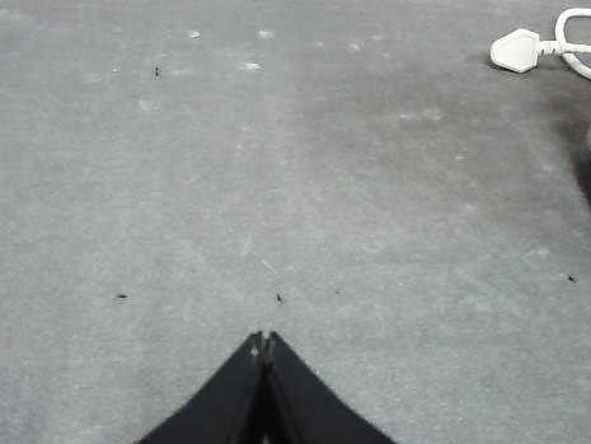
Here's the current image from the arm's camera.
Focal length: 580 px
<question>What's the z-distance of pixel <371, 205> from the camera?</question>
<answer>0.332 metres</answer>
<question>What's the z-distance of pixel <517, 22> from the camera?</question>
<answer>0.588 metres</answer>
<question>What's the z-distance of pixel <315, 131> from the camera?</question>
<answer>0.394 metres</answer>
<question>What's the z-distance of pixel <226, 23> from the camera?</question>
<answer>0.544 metres</answer>
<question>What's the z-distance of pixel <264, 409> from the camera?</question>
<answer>0.112 metres</answer>
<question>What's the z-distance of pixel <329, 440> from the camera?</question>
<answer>0.083 metres</answer>
